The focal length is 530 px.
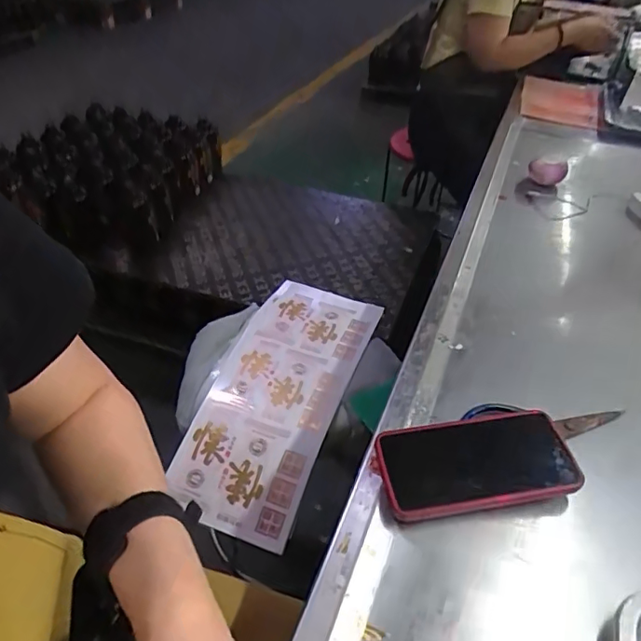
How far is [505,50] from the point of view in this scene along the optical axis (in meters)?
1.592

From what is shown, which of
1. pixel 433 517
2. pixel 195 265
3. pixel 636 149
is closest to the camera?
pixel 433 517

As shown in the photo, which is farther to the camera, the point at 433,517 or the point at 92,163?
the point at 92,163

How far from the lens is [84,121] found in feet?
5.502

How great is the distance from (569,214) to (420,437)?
1.946 ft

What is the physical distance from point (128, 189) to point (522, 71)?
4.018 feet

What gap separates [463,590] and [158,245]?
1.135 meters

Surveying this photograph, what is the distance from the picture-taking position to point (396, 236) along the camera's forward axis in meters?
1.512

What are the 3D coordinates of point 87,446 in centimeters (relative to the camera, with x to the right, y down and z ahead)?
(-15.9, 8.6, 36.2)

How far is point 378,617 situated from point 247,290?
38.13 inches

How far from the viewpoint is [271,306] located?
102.9 centimetres

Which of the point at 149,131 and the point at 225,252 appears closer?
the point at 225,252

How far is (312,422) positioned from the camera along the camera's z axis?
2.714 ft

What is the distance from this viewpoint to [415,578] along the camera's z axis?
407mm

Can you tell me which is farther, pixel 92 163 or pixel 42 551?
pixel 92 163

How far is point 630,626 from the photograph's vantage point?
37.0 cm

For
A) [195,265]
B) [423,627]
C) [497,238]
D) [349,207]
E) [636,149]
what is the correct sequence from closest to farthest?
[423,627]
[497,238]
[636,149]
[195,265]
[349,207]

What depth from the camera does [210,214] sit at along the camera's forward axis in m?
1.533

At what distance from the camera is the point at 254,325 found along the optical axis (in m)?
0.973

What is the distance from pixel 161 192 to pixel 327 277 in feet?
1.584

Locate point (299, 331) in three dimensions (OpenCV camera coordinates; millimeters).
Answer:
(-38, 20, 969)

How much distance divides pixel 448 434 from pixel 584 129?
1007mm

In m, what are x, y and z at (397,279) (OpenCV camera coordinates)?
(0.196, -0.104, 1.357)
